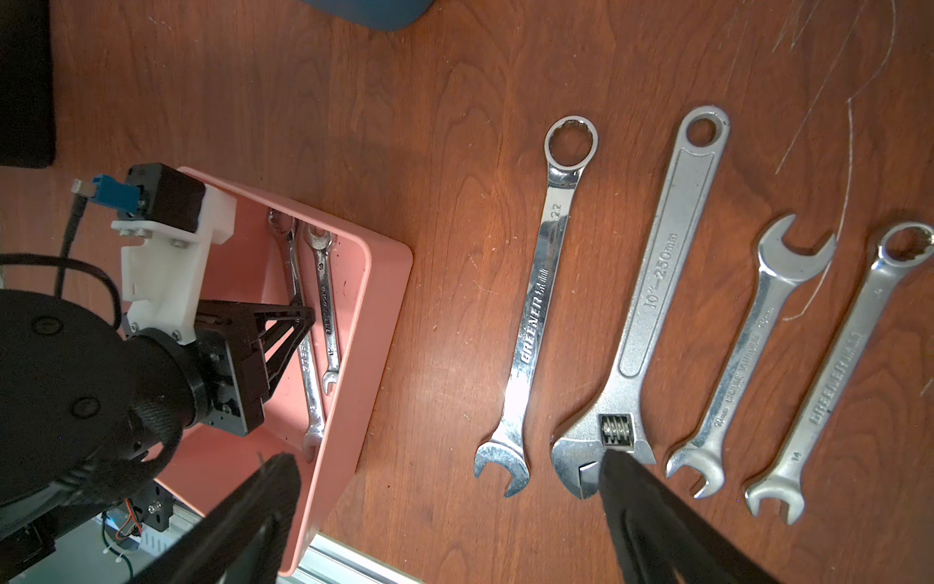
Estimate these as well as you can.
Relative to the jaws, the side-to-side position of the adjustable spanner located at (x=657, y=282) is 12.3 cm right.
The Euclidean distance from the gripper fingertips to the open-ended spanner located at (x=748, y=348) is 20.3 cm.
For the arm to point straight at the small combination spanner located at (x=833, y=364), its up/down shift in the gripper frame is 3.0 cm down.
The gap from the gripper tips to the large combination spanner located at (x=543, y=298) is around 14.8 cm.
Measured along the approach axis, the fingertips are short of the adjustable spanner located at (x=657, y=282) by 12.2 cm.
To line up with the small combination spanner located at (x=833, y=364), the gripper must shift right.
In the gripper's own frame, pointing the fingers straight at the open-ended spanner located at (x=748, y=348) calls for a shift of 17.4 cm right and 2.9 cm down.
